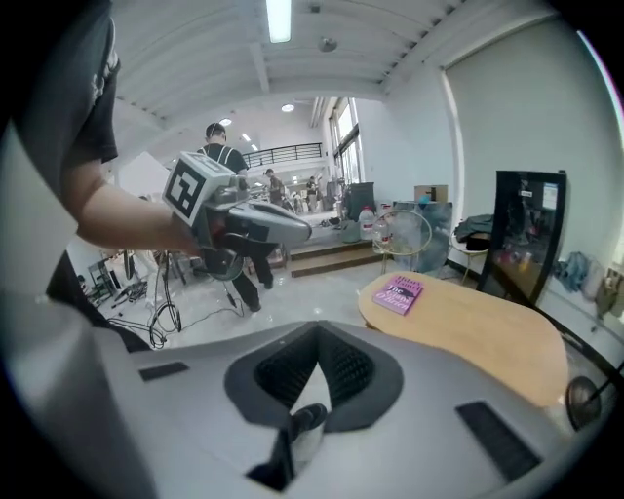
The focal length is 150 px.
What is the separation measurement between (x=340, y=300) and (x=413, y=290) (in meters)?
0.854

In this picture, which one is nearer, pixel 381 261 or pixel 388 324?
pixel 388 324

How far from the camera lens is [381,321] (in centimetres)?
52.8

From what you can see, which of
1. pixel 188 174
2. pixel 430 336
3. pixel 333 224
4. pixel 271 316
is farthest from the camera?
pixel 333 224

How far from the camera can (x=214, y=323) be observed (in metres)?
1.180

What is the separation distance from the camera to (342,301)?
1352 mm

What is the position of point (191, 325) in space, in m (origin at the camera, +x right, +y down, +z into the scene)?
(-1.310, 0.809, 1.132)

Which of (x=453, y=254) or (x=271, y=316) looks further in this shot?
(x=453, y=254)

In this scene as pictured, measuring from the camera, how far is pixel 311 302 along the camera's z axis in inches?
55.11

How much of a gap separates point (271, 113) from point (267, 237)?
8.385m

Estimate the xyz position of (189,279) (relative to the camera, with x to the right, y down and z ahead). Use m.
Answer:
(-2.347, 0.588, 2.146)

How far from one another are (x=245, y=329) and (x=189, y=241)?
1.301 metres

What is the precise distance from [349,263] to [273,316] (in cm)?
117.8

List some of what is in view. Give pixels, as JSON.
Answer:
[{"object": "table", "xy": [478, 337]}]

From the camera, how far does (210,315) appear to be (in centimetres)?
128.4

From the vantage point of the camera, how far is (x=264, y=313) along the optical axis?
4.290ft

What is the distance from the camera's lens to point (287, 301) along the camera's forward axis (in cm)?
145.4

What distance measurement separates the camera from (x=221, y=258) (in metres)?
0.167
